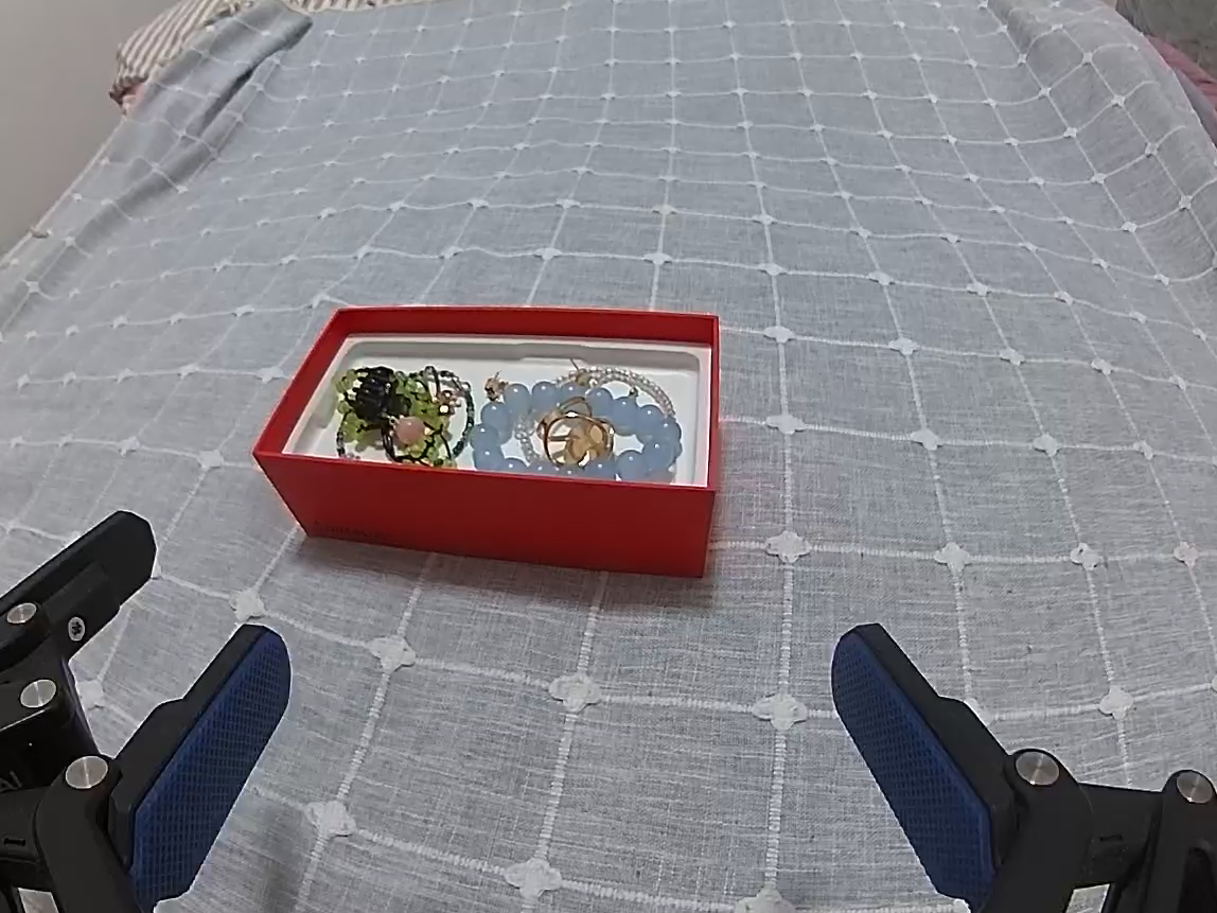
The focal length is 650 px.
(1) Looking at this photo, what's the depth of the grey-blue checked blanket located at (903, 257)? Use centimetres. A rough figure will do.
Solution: 39 cm
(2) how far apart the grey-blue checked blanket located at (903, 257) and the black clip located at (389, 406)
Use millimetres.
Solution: 349 mm
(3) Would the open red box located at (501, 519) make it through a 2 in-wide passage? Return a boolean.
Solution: False
